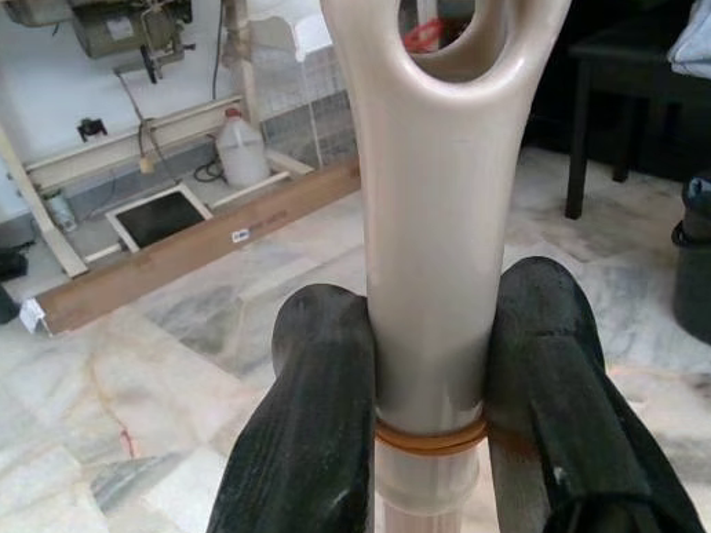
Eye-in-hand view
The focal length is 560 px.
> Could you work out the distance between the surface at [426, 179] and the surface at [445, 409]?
1.6 inches
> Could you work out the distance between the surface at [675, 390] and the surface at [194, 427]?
35.6 inches
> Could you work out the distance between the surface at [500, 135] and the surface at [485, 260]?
0.7 inches
